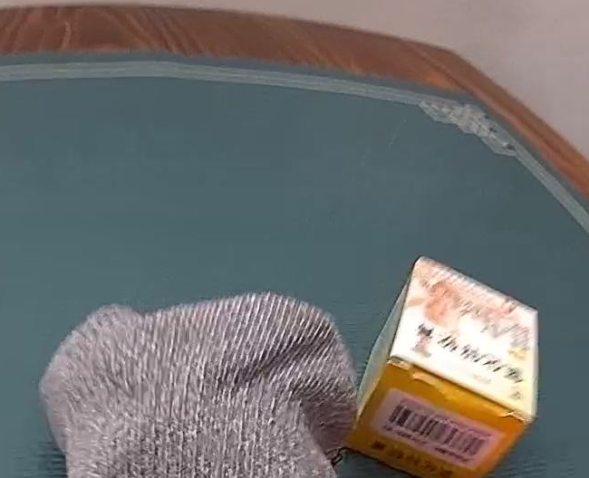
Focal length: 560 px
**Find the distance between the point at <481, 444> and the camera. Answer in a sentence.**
By my estimate, the point at <481, 444> is 5.6in from the camera.

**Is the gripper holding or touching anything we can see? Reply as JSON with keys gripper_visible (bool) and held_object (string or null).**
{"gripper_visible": false, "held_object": null}

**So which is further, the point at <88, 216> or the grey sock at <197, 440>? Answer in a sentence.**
From the camera's viewpoint, the farther of the point at <88, 216> and the grey sock at <197, 440> is the point at <88, 216>.

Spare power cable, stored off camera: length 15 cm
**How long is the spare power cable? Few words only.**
15 cm

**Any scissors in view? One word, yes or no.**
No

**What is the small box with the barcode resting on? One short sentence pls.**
The box is resting on a teal tabletop with a wooden edge.

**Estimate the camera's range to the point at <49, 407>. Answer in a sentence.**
The range from the camera to the point at <49, 407> is 4.8in.

